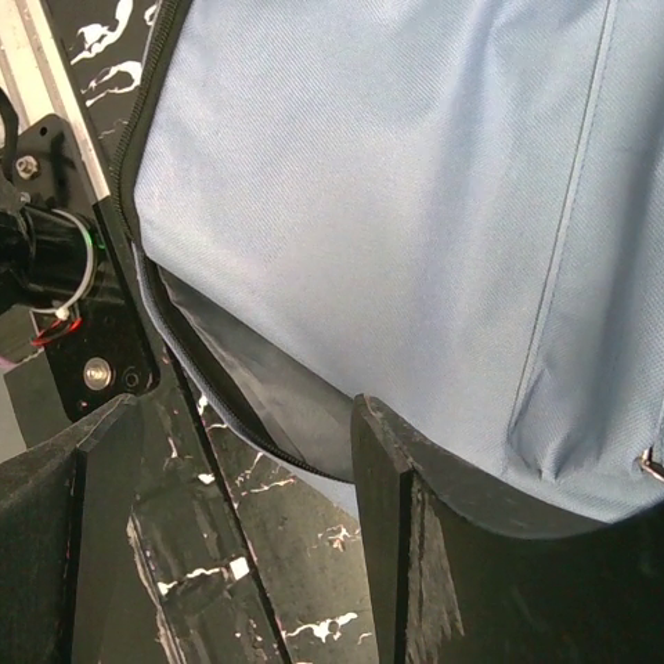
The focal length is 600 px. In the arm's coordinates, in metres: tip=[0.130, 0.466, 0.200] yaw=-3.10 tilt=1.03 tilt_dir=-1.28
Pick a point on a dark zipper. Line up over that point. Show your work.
Dark zipper: at (242, 421)
Where the gripper would land: (386, 403)
Error right in the picture ≈ -0.042 m
Error up in the picture ≈ -0.006 m
Picture right, in the arm's axes = (cos(yaw), sin(yaw)) = (cos(-3.10), sin(-3.10)) = (-0.999, -0.042)
Picture up, in the arm's axes = (-sin(yaw), cos(yaw)) = (0.042, -0.999)
Move = error right · picture right + error up · picture up = -0.042 · (-0.999, -0.042) + (-0.006) · (0.042, -0.999) = (0.042, 0.008) m
Target = tip + move = (0.130, 0.466) + (0.042, 0.008) = (0.172, 0.474) m
Distance to move = √(0.042² + 0.008²) = 0.043 m
Lined up to begin with (within 0.02 m)? 0.043 ≥ 0.02, so no
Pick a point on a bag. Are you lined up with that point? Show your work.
Bag: at (491, 208)
Where the gripper would land: (386, 403)
Error right in the picture ≈ 0.058 m
Error up in the picture ≈ 0.078 m
Picture right, in the arm's axes = (cos(yaw), sin(yaw)) = (cos(-3.10), sin(-3.10)) = (-0.999, -0.042)
Picture up, in the arm's axes = (-sin(yaw), cos(yaw)) = (0.042, -0.999)
Move = error right · picture right + error up · picture up = 0.058 · (-0.999, -0.042) + 0.078 · (0.042, -0.999) = (-0.055, -0.080) m
Target = tip + move = (0.130, 0.466) + (-0.055, -0.080) = (0.075, 0.386) m
Distance to move = √((-0.055)² + (-0.080)²) = 0.097 m
Lined up (within 0.02 m)? 0.097 ≥ 0.02, so no
